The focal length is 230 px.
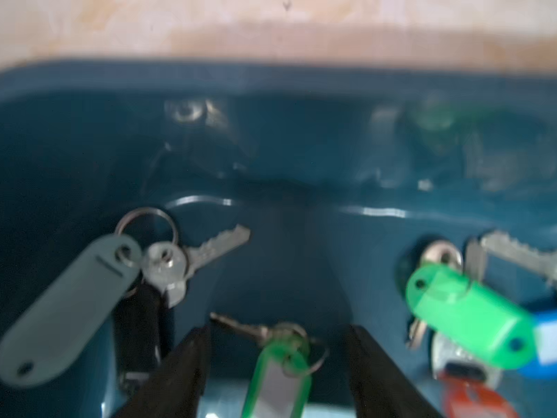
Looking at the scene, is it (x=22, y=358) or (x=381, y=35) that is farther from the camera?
(x=381, y=35)

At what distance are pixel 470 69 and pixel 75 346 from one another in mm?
186

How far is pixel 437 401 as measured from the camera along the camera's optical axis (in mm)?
94

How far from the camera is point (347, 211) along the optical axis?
0.099m

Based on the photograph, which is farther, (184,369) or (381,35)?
(381,35)

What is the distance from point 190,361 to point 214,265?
3.3cm

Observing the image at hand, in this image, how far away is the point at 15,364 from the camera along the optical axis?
0.219 ft

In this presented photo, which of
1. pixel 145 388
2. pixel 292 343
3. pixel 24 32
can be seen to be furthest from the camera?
pixel 24 32

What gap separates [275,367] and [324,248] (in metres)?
0.046

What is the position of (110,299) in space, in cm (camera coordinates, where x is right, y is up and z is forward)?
(-6.2, -3.1, 8.6)

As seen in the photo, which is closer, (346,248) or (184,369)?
(184,369)

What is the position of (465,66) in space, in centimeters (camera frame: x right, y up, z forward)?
(8.3, 6.0, 10.5)

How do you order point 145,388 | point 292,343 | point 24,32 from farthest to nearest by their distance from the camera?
point 24,32 > point 292,343 > point 145,388

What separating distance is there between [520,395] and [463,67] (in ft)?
0.425

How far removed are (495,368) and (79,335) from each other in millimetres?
154

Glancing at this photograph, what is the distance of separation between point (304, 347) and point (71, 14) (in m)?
0.184

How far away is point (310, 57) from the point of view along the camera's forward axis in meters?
0.108

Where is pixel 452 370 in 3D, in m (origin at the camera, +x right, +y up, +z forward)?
(0.068, -0.060, 0.094)

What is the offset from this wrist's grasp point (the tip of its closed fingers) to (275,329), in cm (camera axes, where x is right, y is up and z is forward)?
(0.0, 0.3, 0.3)

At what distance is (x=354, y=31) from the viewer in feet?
0.354

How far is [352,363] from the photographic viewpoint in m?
0.087

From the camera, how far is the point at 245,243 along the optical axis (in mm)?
101

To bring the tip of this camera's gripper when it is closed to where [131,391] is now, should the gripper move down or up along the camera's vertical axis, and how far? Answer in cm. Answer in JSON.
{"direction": "down", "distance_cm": 2.2}

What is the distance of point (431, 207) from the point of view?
0.097m

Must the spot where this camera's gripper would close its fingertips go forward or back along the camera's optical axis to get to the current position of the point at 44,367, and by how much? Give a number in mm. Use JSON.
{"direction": "back", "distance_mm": 23}

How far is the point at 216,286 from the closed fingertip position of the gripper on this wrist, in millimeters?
32

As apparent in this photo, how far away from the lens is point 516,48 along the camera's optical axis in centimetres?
10.4
